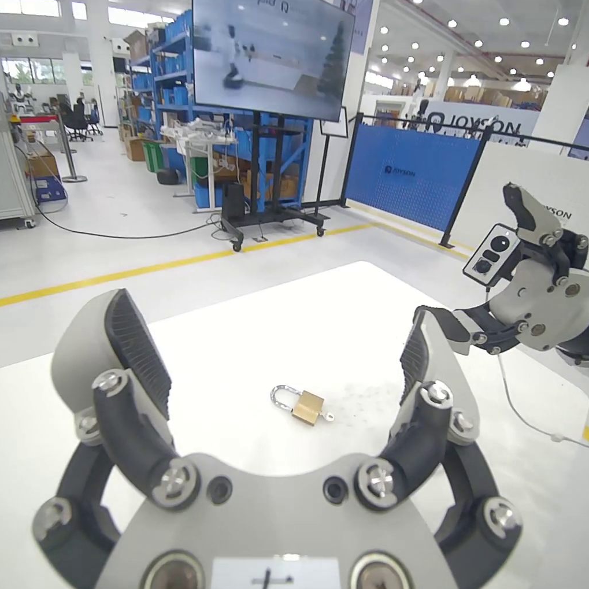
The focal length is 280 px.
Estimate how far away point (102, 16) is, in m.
4.635
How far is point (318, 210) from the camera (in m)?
3.754
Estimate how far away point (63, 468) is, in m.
0.299
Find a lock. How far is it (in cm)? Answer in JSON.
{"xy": [308, 408], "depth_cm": 38.6}
